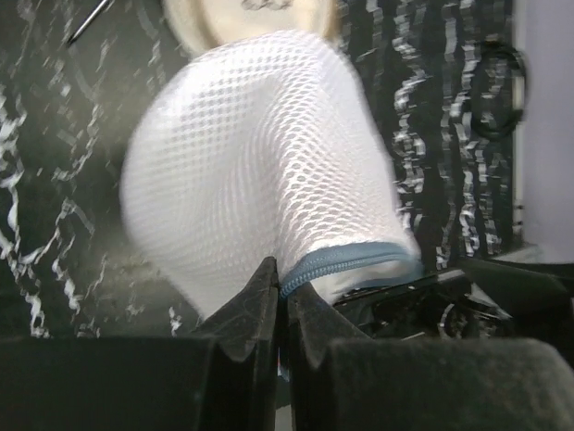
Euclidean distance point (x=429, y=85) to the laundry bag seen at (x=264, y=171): 52.0 cm.
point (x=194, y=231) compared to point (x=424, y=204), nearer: Point (x=194, y=231).
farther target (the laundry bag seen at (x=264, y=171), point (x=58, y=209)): Point (x=58, y=209).
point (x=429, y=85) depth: 57.7 cm.
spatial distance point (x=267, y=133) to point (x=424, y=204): 50.9 cm.
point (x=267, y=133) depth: 13.7 cm.
